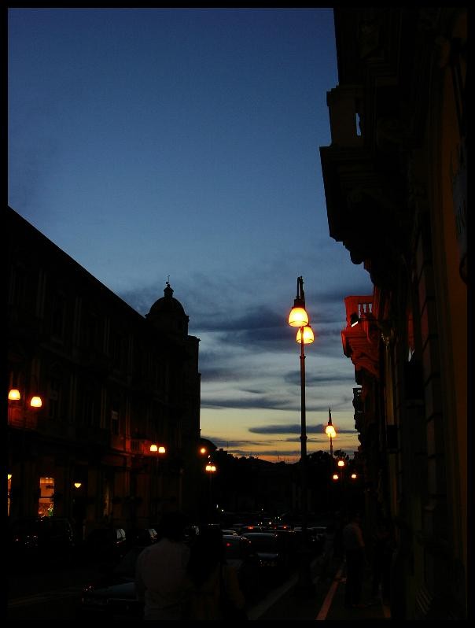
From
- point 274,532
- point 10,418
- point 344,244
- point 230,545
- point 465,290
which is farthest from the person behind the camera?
point 10,418

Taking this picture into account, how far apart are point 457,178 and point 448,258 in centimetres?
250

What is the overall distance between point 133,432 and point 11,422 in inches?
748

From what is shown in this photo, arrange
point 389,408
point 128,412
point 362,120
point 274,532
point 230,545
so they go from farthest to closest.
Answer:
1. point 128,412
2. point 274,532
3. point 389,408
4. point 230,545
5. point 362,120

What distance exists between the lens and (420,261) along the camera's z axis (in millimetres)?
8711

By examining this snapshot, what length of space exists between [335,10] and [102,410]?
119 ft

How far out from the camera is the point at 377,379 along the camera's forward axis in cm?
2816

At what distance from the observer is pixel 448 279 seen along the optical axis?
24.5 ft

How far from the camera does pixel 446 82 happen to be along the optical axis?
693 centimetres

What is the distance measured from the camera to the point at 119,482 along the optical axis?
49.0 meters

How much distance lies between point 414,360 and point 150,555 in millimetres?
5590

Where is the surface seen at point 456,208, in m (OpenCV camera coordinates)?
(1.64, -0.79, 5.31)

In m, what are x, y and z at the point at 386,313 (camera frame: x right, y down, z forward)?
(4.01, -0.01, 19.02)

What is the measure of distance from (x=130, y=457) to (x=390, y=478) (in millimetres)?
33585

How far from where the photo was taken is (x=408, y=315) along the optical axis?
41.0 ft

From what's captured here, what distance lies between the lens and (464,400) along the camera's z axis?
7.05 metres

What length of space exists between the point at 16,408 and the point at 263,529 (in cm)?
1341

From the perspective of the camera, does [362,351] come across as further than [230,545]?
Yes

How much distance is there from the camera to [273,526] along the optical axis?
136 ft

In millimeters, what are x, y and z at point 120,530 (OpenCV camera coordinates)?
(-5645, 10434, 34188)

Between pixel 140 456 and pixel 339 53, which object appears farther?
pixel 140 456

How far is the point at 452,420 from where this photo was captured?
7.21 m

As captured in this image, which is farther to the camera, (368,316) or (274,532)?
(274,532)
